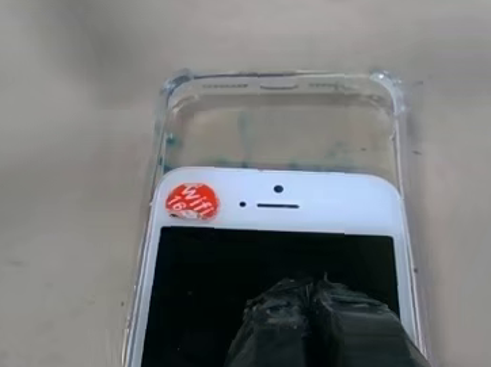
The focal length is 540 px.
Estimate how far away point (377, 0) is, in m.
0.137
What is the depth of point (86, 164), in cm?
12.4
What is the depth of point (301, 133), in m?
0.129
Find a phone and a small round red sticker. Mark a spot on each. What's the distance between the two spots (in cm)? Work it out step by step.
Phone: pixel (193, 312), depth ≈ 10.9 cm
Small round red sticker: pixel (190, 201), depth ≈ 11.9 cm
Difference across the image ≈ 2.4 cm
Depth difference = 11.9 − 10.9 = 1.0 cm
Distance = √(difference across the image² + depth difference²) = √(2.4² + 1.0²) = 2.6 cm
